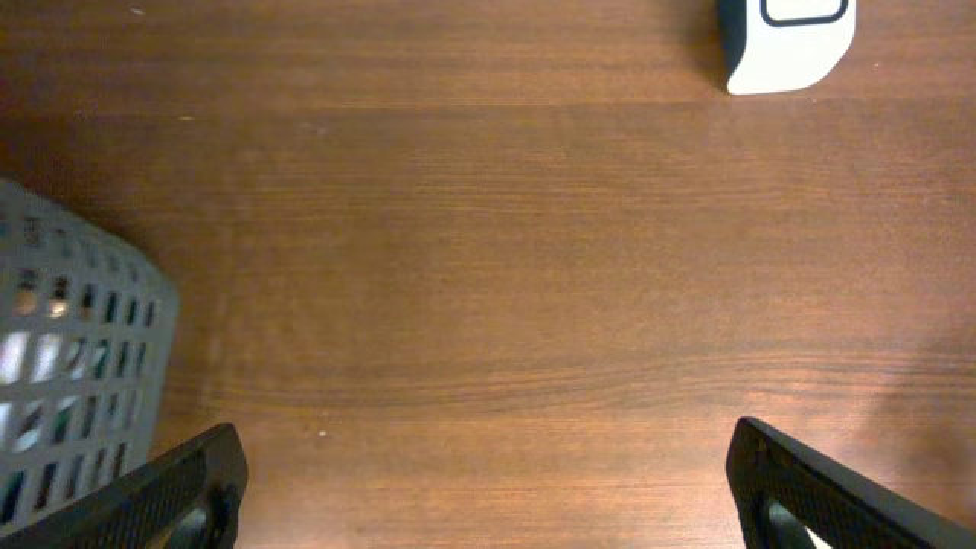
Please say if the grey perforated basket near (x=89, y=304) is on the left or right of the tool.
left
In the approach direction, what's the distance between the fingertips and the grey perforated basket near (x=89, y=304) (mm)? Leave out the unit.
195
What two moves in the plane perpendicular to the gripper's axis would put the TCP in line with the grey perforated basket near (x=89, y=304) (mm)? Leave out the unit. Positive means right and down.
-250, 78
